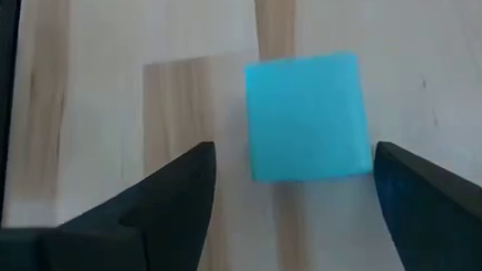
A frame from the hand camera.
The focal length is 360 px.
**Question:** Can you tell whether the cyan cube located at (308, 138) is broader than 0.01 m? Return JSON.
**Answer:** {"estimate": true}

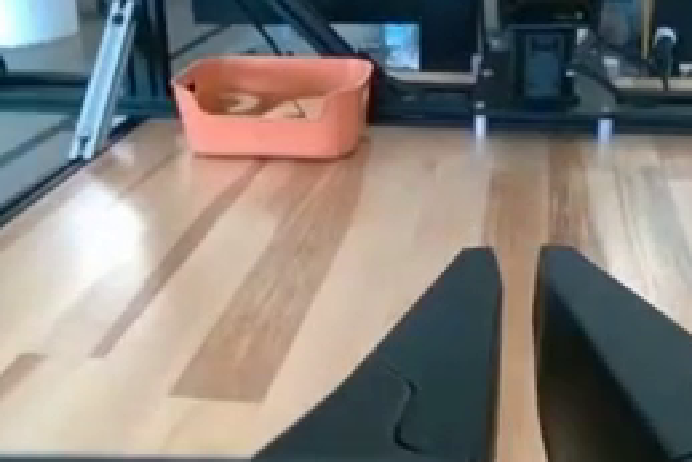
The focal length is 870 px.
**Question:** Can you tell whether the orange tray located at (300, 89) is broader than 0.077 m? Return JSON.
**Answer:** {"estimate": true}

